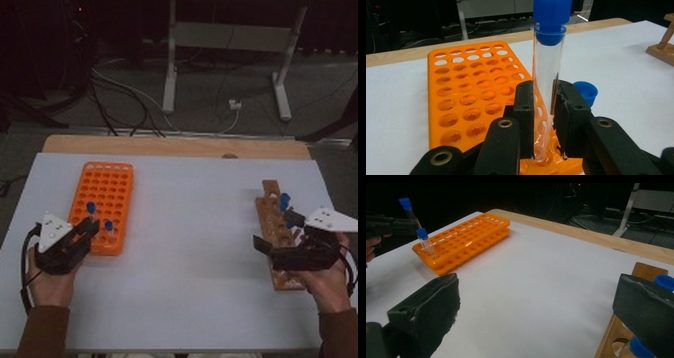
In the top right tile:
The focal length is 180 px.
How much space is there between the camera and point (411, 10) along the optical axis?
151.9cm

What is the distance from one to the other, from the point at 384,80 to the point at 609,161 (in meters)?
0.352

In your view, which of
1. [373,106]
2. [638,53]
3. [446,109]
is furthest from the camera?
[638,53]

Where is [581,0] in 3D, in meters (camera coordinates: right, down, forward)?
(0.843, -1.187, 2.395)

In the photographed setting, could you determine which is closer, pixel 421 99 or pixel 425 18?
pixel 421 99

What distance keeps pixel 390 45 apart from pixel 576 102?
1.690 m

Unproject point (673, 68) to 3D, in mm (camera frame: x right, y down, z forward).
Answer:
(315, -39, 347)

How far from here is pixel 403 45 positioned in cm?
167.4

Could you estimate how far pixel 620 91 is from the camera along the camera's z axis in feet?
0.943

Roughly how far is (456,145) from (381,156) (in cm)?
10.8

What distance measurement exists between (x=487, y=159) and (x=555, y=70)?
44mm

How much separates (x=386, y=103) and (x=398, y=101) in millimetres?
15

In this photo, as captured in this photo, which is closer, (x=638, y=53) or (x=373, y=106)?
(x=373, y=106)

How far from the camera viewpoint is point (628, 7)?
1.170m

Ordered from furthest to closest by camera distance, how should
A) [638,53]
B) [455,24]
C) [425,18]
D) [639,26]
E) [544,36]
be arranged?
[455,24]
[425,18]
[639,26]
[638,53]
[544,36]

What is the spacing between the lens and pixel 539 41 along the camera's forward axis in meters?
0.068

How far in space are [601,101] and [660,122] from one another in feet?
0.269

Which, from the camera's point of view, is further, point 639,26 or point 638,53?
point 639,26

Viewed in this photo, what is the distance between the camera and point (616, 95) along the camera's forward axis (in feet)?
0.923

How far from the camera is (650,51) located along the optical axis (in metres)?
0.387

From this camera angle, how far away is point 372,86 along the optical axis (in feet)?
0.941

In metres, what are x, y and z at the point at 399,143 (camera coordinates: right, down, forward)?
(-0.140, 0.065, 0.209)

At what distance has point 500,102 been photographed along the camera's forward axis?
0.197 m
